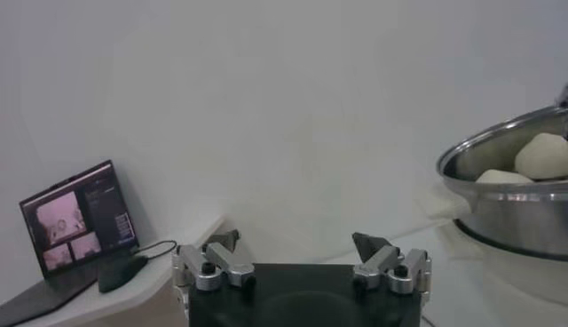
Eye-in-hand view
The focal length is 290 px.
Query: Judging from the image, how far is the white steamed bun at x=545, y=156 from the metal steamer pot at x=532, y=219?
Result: I get 18.4 centimeters.
